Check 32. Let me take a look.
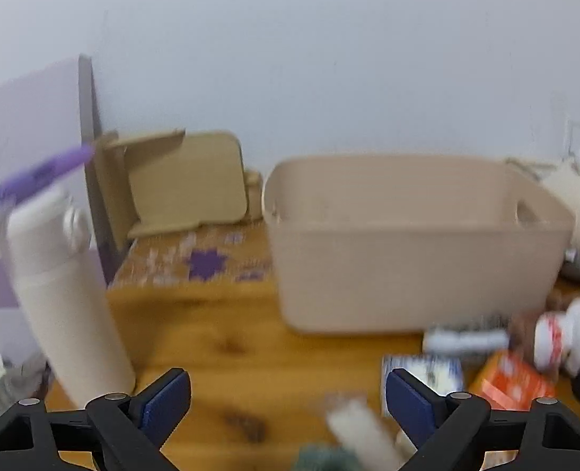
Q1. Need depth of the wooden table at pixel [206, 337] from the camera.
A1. 370 mm.

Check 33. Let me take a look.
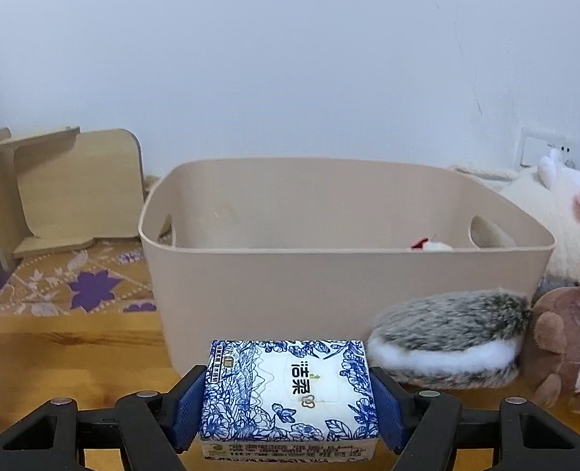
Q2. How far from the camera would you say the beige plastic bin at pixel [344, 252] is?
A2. 205 mm.

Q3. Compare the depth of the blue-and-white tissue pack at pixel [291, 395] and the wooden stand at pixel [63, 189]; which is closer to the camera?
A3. The blue-and-white tissue pack.

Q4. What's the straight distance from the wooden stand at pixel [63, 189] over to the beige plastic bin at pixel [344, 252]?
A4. 391 mm.

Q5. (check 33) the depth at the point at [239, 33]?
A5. 448 mm.

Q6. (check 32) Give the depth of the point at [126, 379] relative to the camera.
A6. 303 mm.

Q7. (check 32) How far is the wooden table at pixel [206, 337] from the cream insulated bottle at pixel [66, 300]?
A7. 159 mm.

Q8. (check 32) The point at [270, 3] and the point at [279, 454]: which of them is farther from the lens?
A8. The point at [270, 3].

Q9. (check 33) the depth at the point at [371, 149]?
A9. 542 mm.

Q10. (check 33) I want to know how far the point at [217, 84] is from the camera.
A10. 471 mm.

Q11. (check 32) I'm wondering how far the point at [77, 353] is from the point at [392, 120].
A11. 523 mm.

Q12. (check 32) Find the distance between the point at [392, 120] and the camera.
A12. 579 mm.

